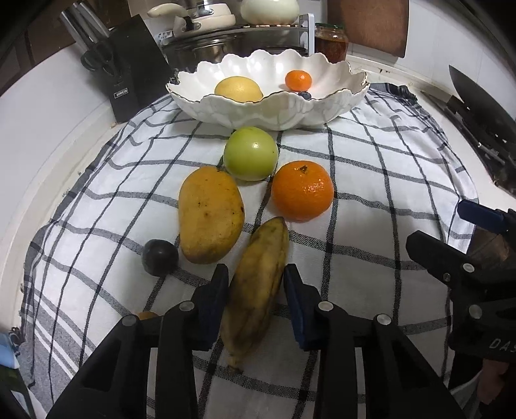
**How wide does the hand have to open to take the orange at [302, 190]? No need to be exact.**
The orange at [302, 190]: about 5 centimetres.

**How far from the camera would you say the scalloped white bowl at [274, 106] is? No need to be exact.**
The depth is 16 centimetres.

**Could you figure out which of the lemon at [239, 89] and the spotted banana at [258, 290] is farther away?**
The lemon sits farther back.

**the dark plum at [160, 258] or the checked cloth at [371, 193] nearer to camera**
The dark plum is nearer the lens.

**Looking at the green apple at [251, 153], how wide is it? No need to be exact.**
Around 5 centimetres, I'd say.

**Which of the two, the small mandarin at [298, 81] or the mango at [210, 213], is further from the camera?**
The small mandarin is further away.

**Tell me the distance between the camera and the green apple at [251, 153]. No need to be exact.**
Approximately 15 centimetres.

